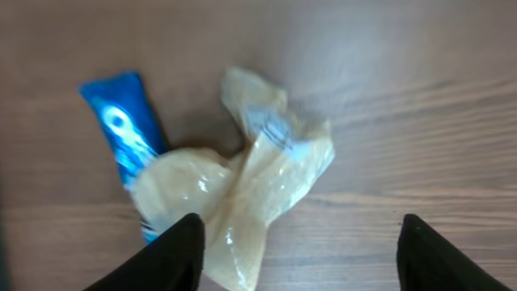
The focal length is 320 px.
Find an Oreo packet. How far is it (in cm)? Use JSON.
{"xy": [114, 96], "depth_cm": 30.5}
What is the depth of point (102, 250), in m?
0.35
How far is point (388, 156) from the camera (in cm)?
35.8
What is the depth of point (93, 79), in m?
0.34
